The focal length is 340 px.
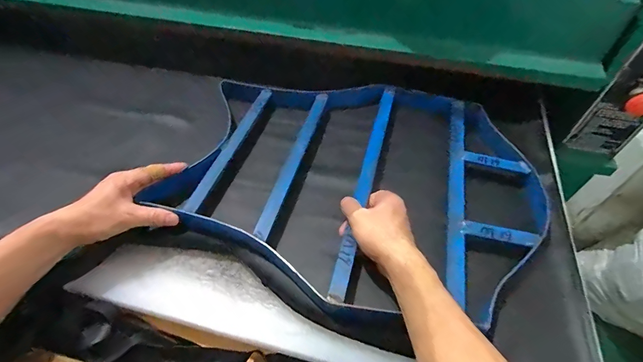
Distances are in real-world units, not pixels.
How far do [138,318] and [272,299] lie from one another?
16.9cm

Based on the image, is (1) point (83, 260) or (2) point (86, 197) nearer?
(2) point (86, 197)

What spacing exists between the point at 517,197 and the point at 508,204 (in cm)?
1.8

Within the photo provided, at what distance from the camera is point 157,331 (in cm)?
42.3

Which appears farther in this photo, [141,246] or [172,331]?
[141,246]

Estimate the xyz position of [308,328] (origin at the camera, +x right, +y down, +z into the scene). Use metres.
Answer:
(-0.015, 0.173, 0.403)

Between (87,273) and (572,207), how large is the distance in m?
1.700

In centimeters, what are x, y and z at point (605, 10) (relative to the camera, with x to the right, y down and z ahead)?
(41.2, -24.7, 49.6)

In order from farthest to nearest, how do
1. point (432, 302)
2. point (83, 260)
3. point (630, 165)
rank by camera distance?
point (630, 165) > point (83, 260) > point (432, 302)

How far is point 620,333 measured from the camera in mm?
1380

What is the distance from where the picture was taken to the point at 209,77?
657 mm

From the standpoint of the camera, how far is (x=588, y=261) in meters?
1.469

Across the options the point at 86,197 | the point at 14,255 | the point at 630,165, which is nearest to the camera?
the point at 14,255

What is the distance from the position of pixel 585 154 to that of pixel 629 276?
3.053ft

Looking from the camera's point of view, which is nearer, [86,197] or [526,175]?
[86,197]

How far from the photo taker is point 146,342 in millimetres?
418

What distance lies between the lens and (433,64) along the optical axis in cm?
55.5

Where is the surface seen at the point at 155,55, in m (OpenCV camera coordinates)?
(-0.305, -0.231, 0.630)

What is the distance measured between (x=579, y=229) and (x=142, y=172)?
1716 millimetres

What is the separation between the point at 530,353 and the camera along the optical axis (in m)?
0.357

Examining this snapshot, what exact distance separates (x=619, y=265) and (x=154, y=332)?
1.584 metres

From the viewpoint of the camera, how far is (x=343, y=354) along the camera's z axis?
1.268 feet

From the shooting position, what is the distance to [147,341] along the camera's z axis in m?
0.419
